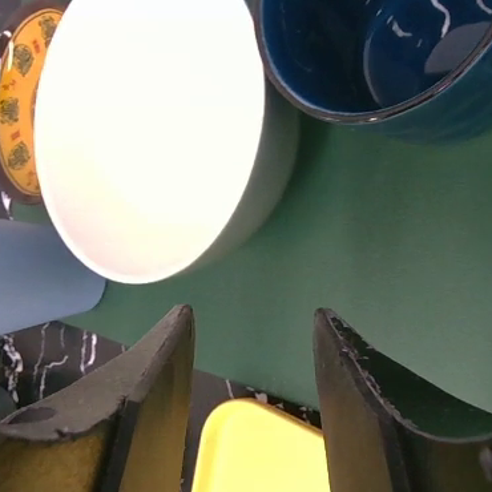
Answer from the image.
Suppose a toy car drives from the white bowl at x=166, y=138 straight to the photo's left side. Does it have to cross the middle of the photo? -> no
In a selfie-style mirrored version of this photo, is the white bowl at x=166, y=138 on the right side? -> yes
